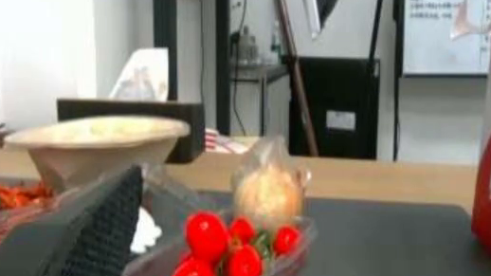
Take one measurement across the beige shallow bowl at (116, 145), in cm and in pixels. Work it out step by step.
Physical span ≈ 18.4 cm
Opposite edges: (34, 162), (190, 130)
Span in the image = √((190 - 34)² + (162 - 130)²) = 159 px
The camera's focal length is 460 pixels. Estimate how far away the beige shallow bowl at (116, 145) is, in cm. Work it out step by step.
Depth = focal length × physical span / span in the image = 460 × 18.4 / 159 = 53.2 cm
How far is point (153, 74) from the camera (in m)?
0.801
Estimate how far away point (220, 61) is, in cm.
148.3
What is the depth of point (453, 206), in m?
0.600
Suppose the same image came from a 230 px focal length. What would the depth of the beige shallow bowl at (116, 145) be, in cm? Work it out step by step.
Depth = focal length × physical span / span in the image = 230 × 18.4 / 159 = 26.6 cm
